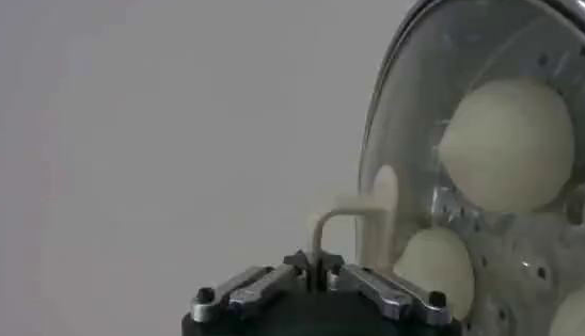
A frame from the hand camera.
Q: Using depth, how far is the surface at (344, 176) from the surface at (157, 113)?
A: approximately 28 cm
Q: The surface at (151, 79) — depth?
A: approximately 49 cm
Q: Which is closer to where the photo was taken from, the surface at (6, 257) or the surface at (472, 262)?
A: the surface at (472, 262)
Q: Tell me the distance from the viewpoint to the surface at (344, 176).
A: approximately 53 cm
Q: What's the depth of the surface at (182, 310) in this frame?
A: approximately 55 cm
